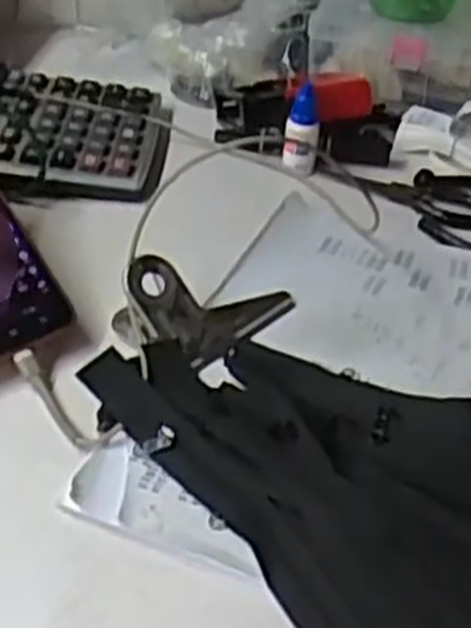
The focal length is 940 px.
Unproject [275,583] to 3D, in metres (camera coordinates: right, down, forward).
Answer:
(0.018, 0.119, 0.426)

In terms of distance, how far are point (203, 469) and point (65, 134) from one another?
33.7 centimetres

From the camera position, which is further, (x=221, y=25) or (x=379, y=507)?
(x=221, y=25)

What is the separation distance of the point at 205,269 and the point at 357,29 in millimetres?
250

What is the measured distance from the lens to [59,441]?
1.622 ft

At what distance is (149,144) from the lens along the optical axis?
72.1cm

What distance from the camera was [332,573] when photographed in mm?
420

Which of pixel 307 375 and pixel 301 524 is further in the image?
pixel 307 375

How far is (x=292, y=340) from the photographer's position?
55.4 cm

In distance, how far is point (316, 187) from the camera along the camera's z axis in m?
0.697

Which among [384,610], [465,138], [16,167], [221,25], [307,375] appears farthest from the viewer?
[221,25]

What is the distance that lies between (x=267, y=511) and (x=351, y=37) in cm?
47.6

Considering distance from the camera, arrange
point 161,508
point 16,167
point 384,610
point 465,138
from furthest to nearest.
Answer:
1. point 465,138
2. point 16,167
3. point 161,508
4. point 384,610

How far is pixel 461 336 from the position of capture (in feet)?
1.858

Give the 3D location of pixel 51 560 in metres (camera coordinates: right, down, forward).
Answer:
(-0.083, 0.111, 0.442)

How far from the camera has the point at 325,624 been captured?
409mm

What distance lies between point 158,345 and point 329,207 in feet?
0.662

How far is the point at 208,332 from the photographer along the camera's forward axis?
0.544 metres

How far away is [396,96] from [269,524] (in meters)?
0.484

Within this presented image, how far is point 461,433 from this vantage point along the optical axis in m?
0.483

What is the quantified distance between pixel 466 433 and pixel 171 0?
53.2 centimetres

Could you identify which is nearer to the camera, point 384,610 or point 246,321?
point 384,610

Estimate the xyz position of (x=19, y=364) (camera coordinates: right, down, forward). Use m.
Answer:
(-0.118, 0.027, 0.526)
